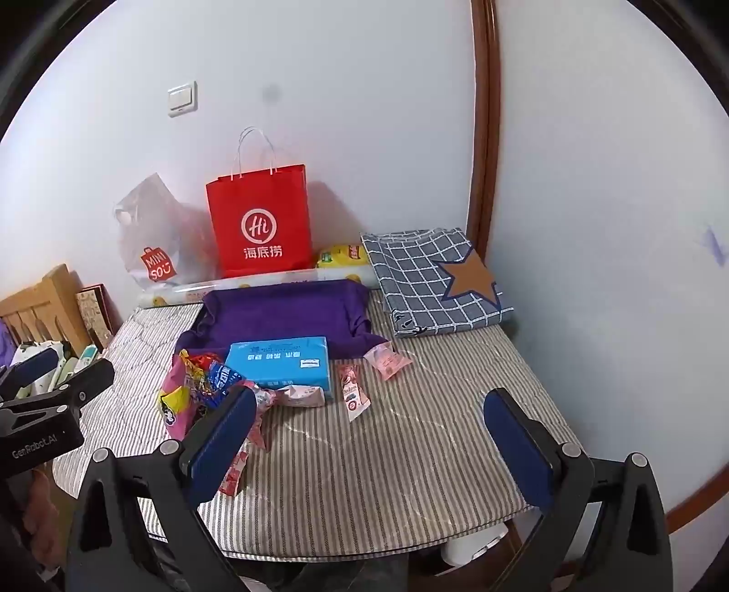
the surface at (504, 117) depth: 21.1 inches
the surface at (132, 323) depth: 20.6 inches
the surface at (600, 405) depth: 14.7 inches
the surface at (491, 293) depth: 22.2 inches
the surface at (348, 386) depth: 15.3 inches
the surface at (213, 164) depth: 22.4 inches
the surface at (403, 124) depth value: 23.6 inches
